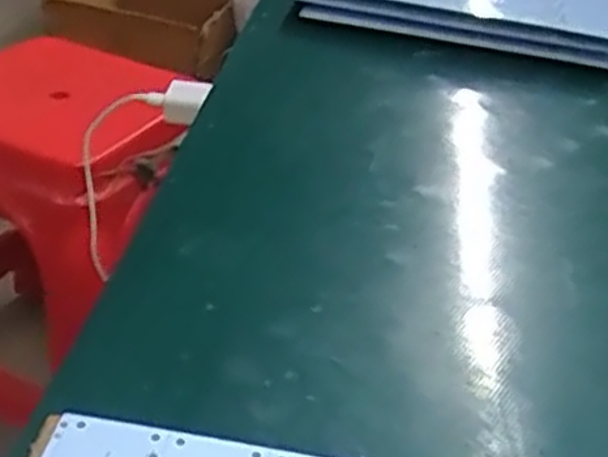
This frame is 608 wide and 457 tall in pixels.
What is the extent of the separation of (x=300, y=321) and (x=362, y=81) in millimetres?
268

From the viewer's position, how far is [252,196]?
451mm

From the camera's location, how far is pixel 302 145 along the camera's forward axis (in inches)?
20.05

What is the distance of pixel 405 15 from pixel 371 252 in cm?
28.9

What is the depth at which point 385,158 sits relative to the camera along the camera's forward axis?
19.66 inches

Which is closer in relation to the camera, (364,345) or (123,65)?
(364,345)

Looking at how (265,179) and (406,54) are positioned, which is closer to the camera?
(265,179)

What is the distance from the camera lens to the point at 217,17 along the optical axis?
162.3cm

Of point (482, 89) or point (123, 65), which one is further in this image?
point (123, 65)

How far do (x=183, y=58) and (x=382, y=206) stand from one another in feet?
3.92

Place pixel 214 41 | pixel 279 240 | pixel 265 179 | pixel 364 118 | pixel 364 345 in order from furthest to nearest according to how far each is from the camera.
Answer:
pixel 214 41, pixel 364 118, pixel 265 179, pixel 279 240, pixel 364 345

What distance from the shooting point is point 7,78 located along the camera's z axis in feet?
3.58

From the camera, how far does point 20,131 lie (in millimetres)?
1070

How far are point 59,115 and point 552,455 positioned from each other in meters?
0.85

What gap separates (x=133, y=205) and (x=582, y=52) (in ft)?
1.81

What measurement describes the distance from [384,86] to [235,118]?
12.4 centimetres

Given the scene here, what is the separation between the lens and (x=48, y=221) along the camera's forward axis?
3.104ft

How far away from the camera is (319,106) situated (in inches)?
21.62

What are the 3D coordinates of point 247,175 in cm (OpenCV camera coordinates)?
(-3.0, -2.8, 46.8)

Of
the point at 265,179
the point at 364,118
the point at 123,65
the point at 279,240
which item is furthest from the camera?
the point at 123,65

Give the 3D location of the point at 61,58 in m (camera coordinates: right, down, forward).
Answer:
(-0.293, -0.206, 1.080)

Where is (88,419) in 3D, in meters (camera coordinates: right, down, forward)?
(-0.069, 0.061, 0.280)

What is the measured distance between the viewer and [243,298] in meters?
0.38
